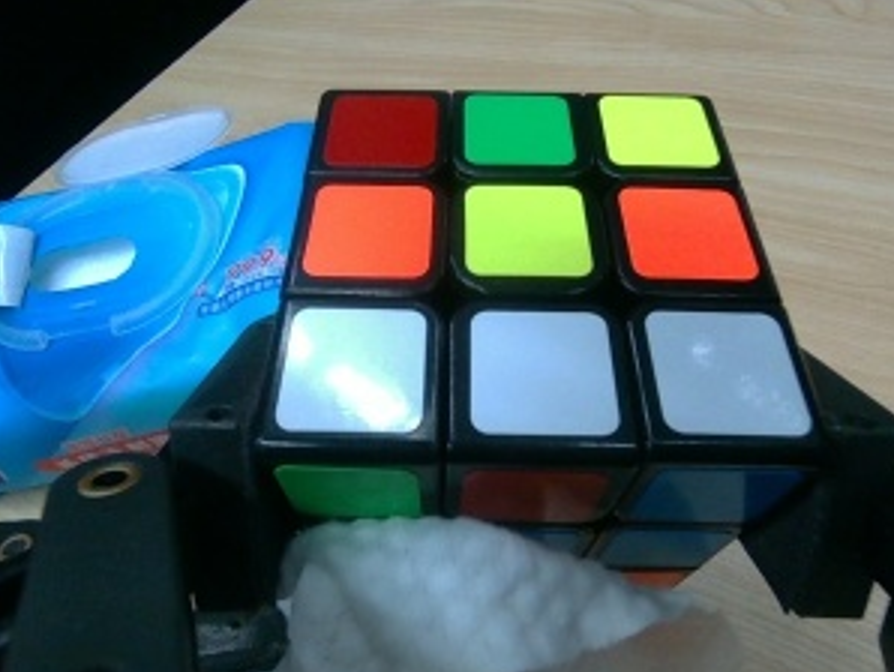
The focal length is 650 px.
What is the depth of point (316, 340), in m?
0.076
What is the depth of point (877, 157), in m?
0.265
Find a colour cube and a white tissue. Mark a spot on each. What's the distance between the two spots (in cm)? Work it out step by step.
Colour cube: at (541, 379), depth ≈ 7.3 cm
White tissue: at (424, 619), depth ≈ 7.3 cm
Gap in the image plane ≈ 3.0 cm
Depth gap = 7.3 − 7.3 = 0.0 cm
Total distance = √(gap in the image plane² + depth gap²) = √(3.0² + 0.0²) = 3.0 cm
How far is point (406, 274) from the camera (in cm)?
8.0
